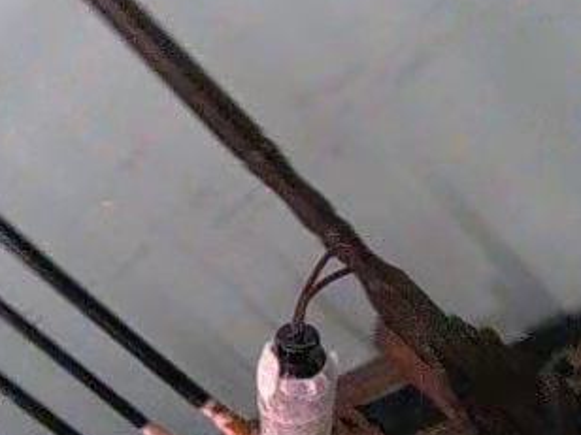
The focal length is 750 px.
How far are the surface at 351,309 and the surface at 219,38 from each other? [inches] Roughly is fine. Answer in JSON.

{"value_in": 7}

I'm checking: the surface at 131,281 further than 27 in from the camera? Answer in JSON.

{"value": false}

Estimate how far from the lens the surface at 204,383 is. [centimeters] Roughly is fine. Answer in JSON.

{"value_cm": 52}

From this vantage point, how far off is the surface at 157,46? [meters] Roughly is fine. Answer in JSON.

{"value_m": 0.24}

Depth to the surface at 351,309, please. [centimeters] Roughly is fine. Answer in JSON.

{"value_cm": 45}

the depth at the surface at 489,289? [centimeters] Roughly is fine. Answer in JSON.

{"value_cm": 41}

